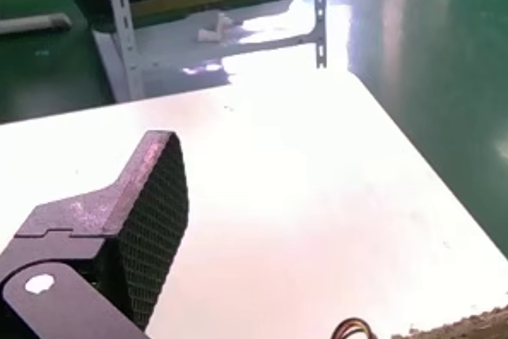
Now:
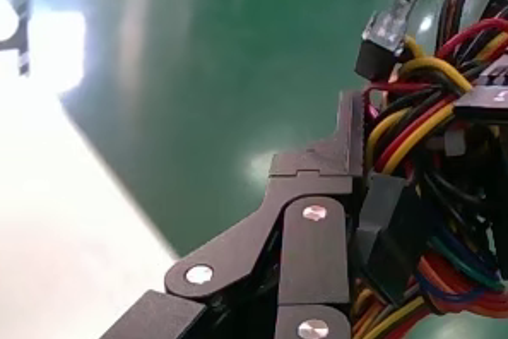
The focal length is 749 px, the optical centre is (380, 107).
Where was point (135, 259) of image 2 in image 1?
[449, 226]
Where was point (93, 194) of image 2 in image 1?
[406, 170]
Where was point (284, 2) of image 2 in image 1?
out of view
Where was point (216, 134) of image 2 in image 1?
[486, 116]
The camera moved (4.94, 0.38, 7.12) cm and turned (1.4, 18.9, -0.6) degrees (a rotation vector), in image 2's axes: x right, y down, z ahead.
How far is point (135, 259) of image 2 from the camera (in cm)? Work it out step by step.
In image 1: (449, 226)
Lens distortion: small
Without the rotation = (449, 226) rotated by (-1.4, -18.9, 0.6) degrees = (197, 248)
Shift in x = 197 − 135 = 62 px
Pixels from centre = 197 − 380 = -183 px
Depth = (focal length × move right − pixels from centre × move ahead) / shift = (749 × 4.94 − (-183) × 7.12) / 62 = (3700.06 − (-1302.96)) / 62 = 5003.02 / 62 = 80.7 cm
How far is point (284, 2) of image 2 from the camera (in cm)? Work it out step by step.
In image 1: out of view, so can't triangulate
Depth by eye ≈ 316.1 cm
